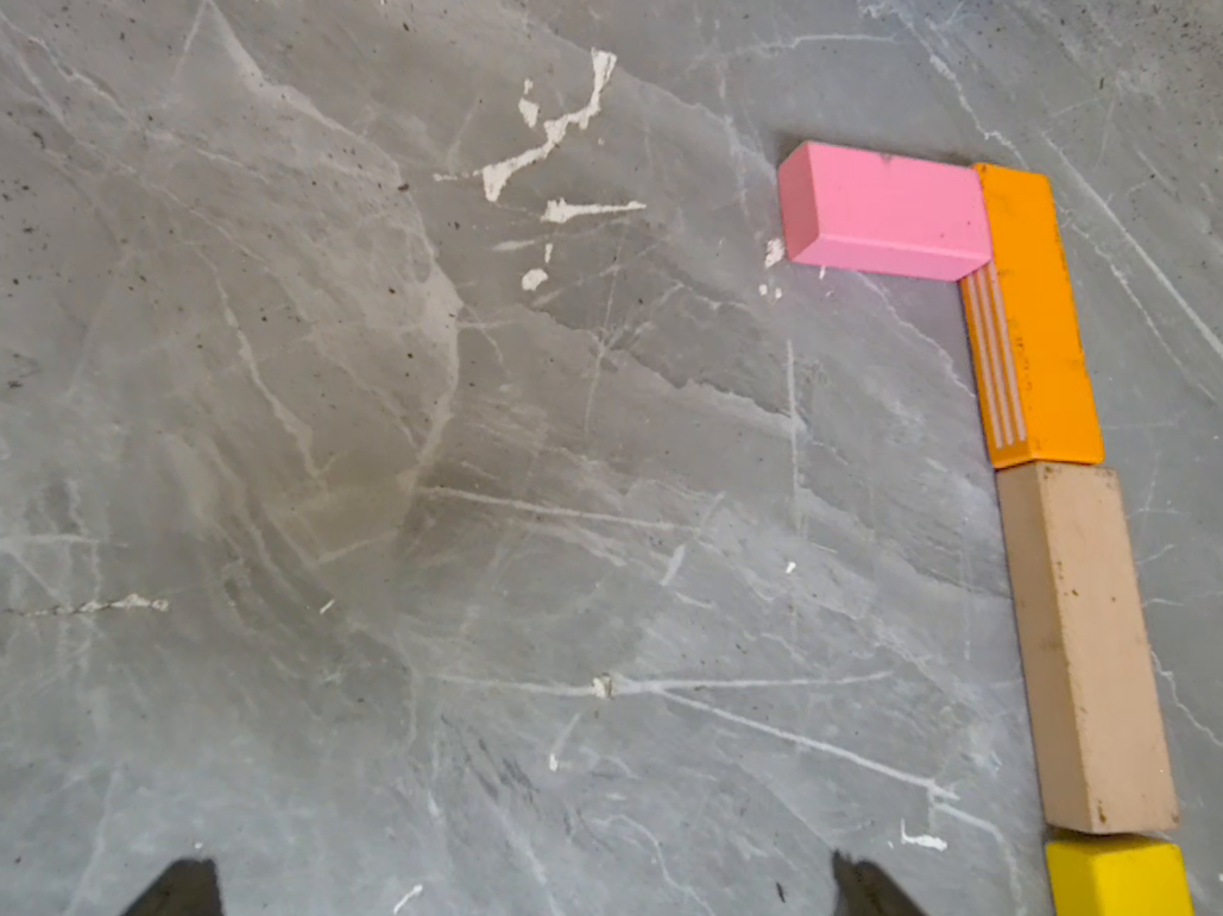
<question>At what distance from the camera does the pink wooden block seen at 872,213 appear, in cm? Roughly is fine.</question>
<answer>Around 22 centimeters.</answer>
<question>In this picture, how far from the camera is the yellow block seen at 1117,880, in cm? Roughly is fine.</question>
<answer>Depth: 19 centimeters.</answer>
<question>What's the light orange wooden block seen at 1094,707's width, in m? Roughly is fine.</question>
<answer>Around 0.03 meters across.</answer>
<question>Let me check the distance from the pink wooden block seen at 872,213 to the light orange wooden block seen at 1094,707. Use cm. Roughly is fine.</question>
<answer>~13 centimeters</answer>
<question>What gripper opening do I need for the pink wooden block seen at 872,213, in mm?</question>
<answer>Approximately 32 millimeters.</answer>
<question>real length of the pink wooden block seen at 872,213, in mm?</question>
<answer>Maybe 62 millimeters.</answer>
